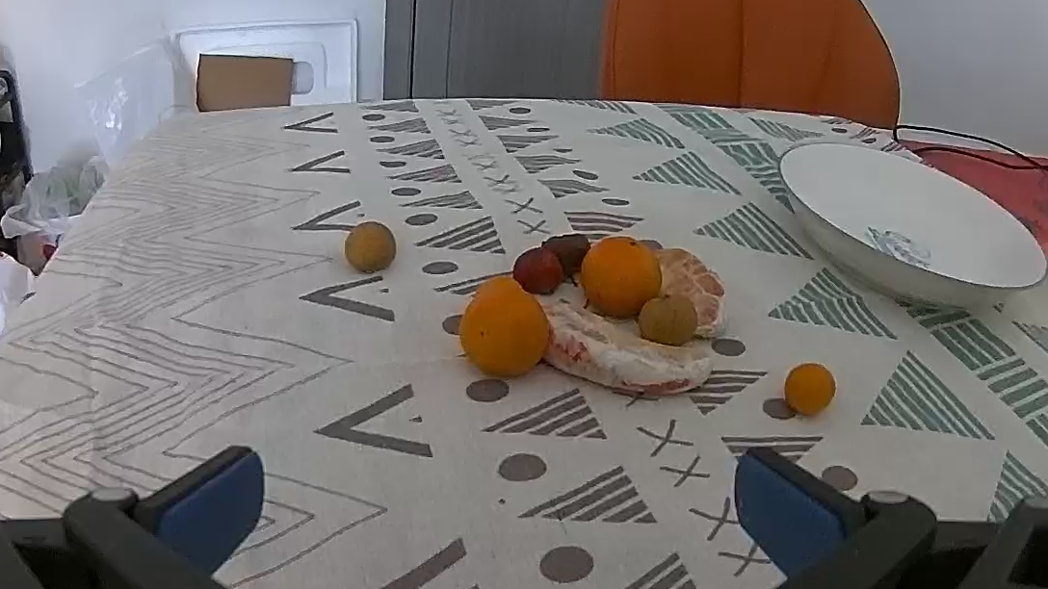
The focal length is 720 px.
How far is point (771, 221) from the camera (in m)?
0.46
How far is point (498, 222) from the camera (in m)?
0.42
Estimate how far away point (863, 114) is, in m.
0.90
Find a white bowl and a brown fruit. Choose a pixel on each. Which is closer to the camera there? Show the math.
White bowl: at (903, 224), depth ≈ 47.0 cm
Brown fruit: at (667, 320), depth ≈ 32.8 cm
Depths: 32.8 < 47.0
Answer: brown fruit
